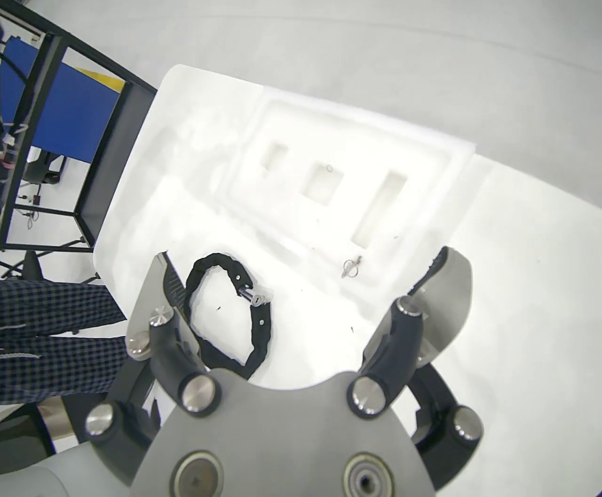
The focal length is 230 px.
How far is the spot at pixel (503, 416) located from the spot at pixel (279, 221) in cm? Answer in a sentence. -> The distance of the spot at pixel (503, 416) from the spot at pixel (279, 221) is about 35.8 centimetres.
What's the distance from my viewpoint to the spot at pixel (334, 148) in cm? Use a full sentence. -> The distance between the camera and the spot at pixel (334, 148) comes out to 30.6 centimetres.
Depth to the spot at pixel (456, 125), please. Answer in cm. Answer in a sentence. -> The picture puts the spot at pixel (456, 125) at a depth of 81.5 centimetres.
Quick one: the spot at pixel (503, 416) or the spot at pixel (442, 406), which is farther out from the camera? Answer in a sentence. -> From the camera's viewpoint, the farther of the spot at pixel (442, 406) and the spot at pixel (503, 416) is the spot at pixel (503, 416).
